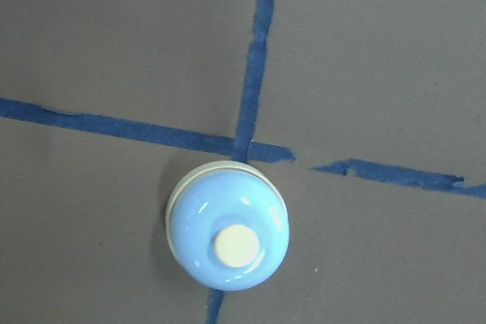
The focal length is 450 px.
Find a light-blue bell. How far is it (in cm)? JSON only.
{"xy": [226, 217], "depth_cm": 20.6}
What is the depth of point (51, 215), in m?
0.240
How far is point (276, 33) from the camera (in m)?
0.239
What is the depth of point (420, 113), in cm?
24.4
